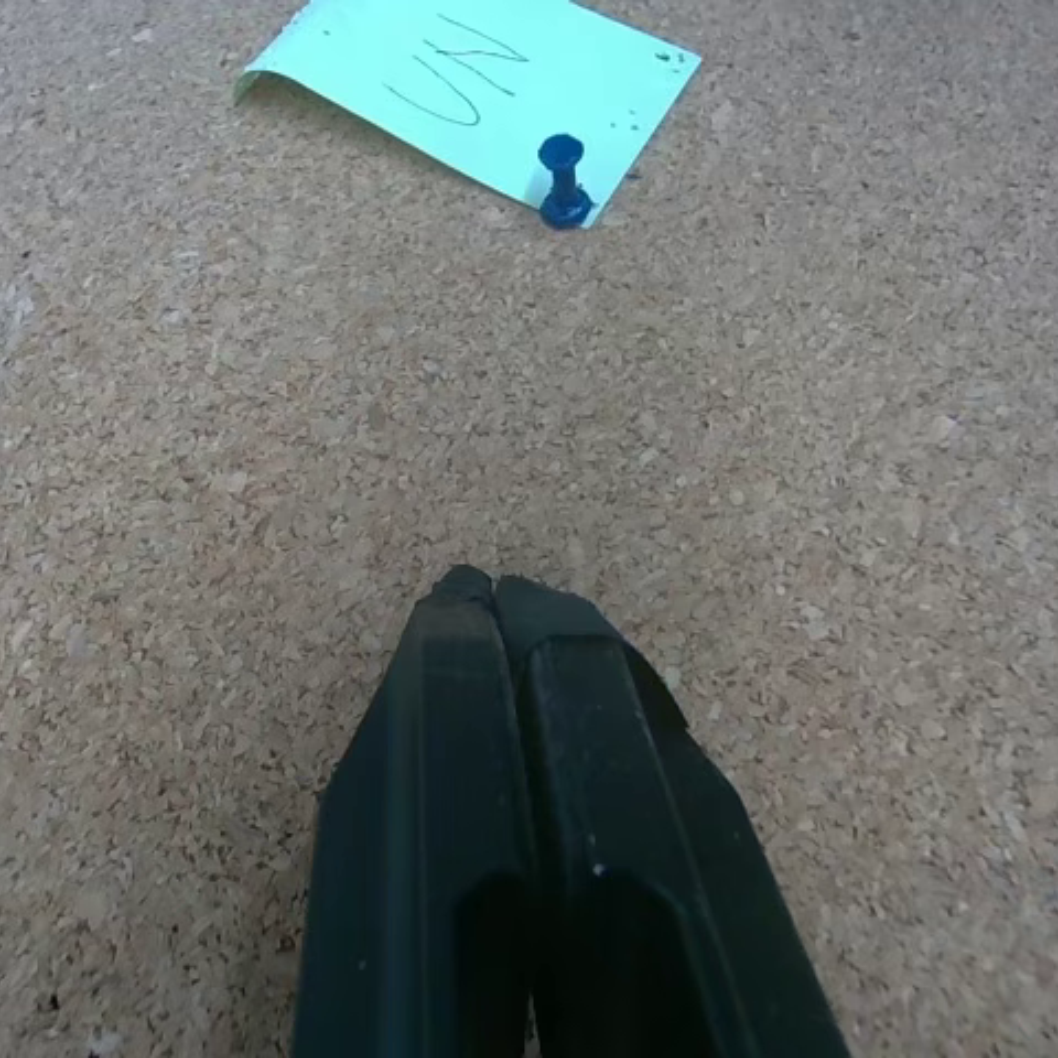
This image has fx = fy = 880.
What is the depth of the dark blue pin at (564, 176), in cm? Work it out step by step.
True size: about 1.4 cm
Edges: (563, 135), (567, 227)
Size in pixels = sqrt((567 - 563)^2 + (227 - 135)^2) = 92 px
Depth = focal length * true size / size in pixels = 880 * 1.4 / 92 = 13.4 cm
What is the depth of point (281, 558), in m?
0.114
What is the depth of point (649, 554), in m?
0.112
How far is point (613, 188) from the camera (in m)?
0.146
